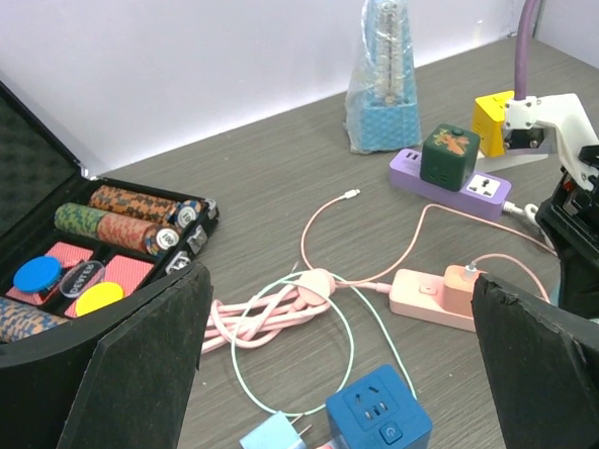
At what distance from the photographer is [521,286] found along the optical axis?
45.9 cm

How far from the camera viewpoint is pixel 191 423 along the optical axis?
41.7 cm

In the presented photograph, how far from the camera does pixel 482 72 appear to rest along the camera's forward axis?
78.5cm

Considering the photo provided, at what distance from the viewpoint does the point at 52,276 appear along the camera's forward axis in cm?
54.2

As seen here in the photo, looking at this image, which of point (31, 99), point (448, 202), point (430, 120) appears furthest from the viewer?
point (430, 120)

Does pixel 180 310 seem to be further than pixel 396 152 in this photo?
No

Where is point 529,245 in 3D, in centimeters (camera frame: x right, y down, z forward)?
(27.6, 2.5, 49.5)

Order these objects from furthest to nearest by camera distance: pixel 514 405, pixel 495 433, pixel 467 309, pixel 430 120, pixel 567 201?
pixel 430 120 → pixel 467 309 → pixel 495 433 → pixel 567 201 → pixel 514 405

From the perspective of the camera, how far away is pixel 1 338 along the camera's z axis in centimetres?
47.8

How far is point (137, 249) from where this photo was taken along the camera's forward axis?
548 mm

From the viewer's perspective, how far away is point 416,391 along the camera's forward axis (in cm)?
40.0

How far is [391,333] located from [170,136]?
0.497 metres

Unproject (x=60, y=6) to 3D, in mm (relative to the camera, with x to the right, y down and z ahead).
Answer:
(-296, -272, 583)

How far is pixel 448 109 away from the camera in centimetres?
71.6

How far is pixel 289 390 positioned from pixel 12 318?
0.294 meters

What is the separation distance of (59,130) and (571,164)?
66.6cm

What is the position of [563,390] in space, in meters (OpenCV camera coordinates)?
(0.053, 0.033, 0.081)

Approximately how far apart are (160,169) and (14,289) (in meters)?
0.253

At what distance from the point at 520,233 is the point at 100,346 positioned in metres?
0.524

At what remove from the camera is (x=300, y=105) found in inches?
31.37

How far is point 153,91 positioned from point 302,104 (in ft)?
0.823

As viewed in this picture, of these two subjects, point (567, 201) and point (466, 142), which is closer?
point (567, 201)
